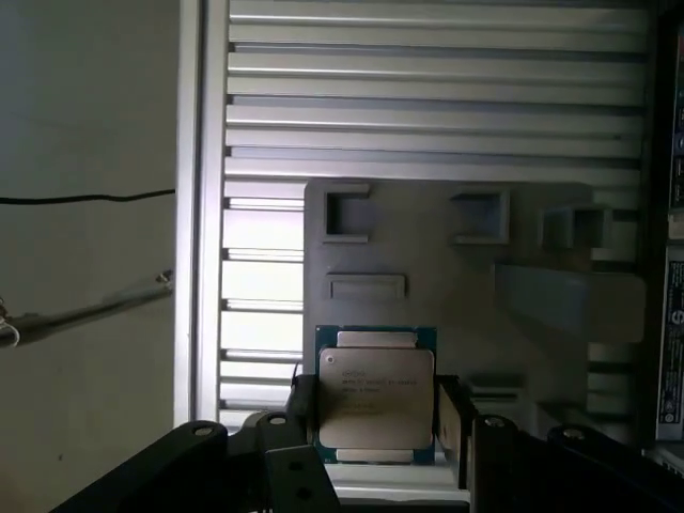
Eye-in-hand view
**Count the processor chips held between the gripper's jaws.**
One.

**Is point (x=37, y=424) out past 260 cm from the camera? (yes/no)**
No.

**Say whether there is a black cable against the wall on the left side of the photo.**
Yes, there is.

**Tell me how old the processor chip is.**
Can't tell from the photo.

**Quick check: how far is point (x=37, y=424) from point (x=343, y=309)? Tell me briefly.**
The distance is about 133.0 cm.

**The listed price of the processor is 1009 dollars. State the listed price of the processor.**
1009 dollars.

**In this picture, how far from the camera is point (x=343, y=309)? Tell me briefly.**
The depth is 31.9 cm.

